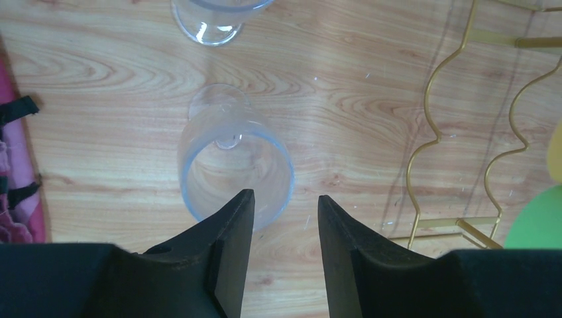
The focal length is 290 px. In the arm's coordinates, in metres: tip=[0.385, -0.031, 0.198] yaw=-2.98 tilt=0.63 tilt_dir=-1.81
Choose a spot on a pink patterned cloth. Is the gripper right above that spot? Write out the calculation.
Pink patterned cloth: pixel (22, 222)
Spot straight below the gripper: (255, 150)
Gap right in the image ≈ -0.216 m
Gap up in the image ≈ -0.078 m
Image right, in the arm's axes = (cos(yaw), sin(yaw)) = (cos(-2.98), sin(-2.98)) = (-0.987, -0.161)
Image up, in the arm's axes = (-sin(yaw), cos(yaw)) = (0.161, -0.987)
Move = gap right × image right + gap up × image up = -0.216 × (-0.987, -0.161) + (-0.078) × (0.161, -0.987) = (0.201, 0.112) m
Goal = tip + move = (0.385, -0.031) + (0.201, 0.112) = (0.586, 0.081) m
Length of the move = √(0.201² + 0.112²) = 0.230 m
Lined up (within 0.02 m)? 0.230 ≥ 0.02, so no
